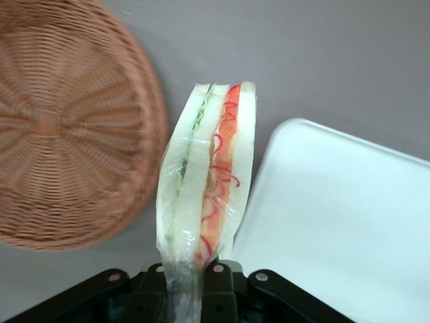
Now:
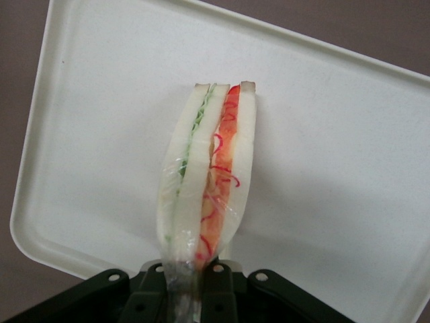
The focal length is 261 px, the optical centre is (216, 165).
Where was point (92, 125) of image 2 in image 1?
[282, 210]
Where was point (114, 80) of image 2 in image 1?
[302, 182]
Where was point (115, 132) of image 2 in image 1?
[298, 214]
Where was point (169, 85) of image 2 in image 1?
[339, 186]
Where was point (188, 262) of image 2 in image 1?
moved
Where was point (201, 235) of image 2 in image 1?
moved
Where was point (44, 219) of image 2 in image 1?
hidden
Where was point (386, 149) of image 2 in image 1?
out of view
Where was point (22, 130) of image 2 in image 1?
hidden
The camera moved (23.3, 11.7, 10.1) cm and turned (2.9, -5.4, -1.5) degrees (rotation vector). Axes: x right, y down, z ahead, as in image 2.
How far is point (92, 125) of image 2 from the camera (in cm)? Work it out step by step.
In image 1: (282, 210)
Lens distortion: small
With the camera's turn undone = (282, 210) rotated by (-2.9, 5.4, 1.5) degrees = (308, 227)
Disparity in x = 308 - 92 = 216 px
Pixels from centre = 308 - 216 = 92 px
Depth = (focal length * move right - pixels from centre * move ahead) / disparity = (261 * 23.3 - 92 * 10.1) / 216 = (6081.3 - 929.2) / 216 = 5152.1 / 216 = 23.9 cm
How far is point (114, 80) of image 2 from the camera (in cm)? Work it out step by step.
In image 1: (302, 182)
Lens distortion: small
With the camera's turn undone = (302, 182) rotated by (-2.9, 5.4, 1.5) degrees = (330, 199)
Disparity in x = 330 - 114 = 216 px
Pixels from centre = 330 - 216 = 114 px
Depth = (focal length * move right - pixels from centre * move ahead) / disparity = (261 * 23.3 - 114 * 10.1) / 216 = (6081.3 - 1151.4) / 216 = 4929.9 / 216 = 22.8 cm
